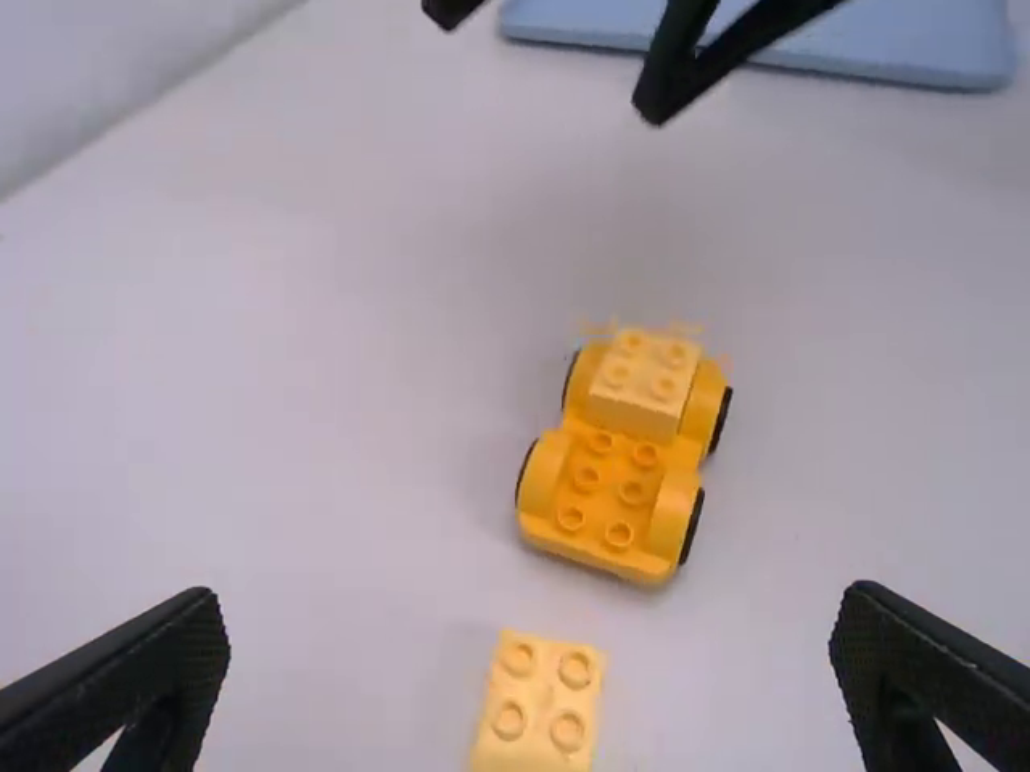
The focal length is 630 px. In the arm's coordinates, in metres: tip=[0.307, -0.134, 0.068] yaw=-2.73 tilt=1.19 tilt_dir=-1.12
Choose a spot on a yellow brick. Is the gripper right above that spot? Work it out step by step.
Yellow brick: at (646, 383)
Spot straight below the gripper: (564, 750)
Offset right in the image ≈ 0.032 m
Offset up in the image ≈ 0.107 m
Image right, in the arm's axes = (cos(yaw), sin(yaw)) = (cos(-2.73), sin(-2.73)) = (-0.916, -0.400)
Image up, in the arm's axes = (-sin(yaw), cos(yaw)) = (0.400, -0.916)
Move = offset right × image right + offset up × image up = 0.032 × (-0.916, -0.400) + 0.107 × (0.400, -0.916) = (0.013, -0.111) m
New position = tip + move = (0.307, -0.134) + (0.013, -0.111) = (0.320, -0.245) m
Distance to move = √(0.013² + (-0.111)²) = 0.112 m
Lined up (within 0.02 m)? 0.112 ≥ 0.02, so no
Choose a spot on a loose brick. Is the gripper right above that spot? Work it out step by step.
Loose brick: at (538, 710)
Spot straight below the gripper: (564, 750)
Offset right in the image ≈ -0.007 m
Offset up in the image ≈ 0.011 m
Image right, in the arm's axes = (cos(yaw), sin(yaw)) = (cos(-2.73), sin(-2.73)) = (-0.916, -0.400)
Image up, in the arm's axes = (-sin(yaw), cos(yaw)) = (0.400, -0.916)
Move = offset right × image right + offset up × image up = -0.007 × (-0.916, -0.400) + 0.011 × (0.400, -0.916) = (0.011, -0.007) m
New position = tip + move = (0.307, -0.134) + (0.011, -0.007) = (0.318, -0.141) m
Distance to move = √(0.011² + (-0.007)²) = 0.013 m
Lined up (within 0.02 m)? 0.013 < 0.02, so yes
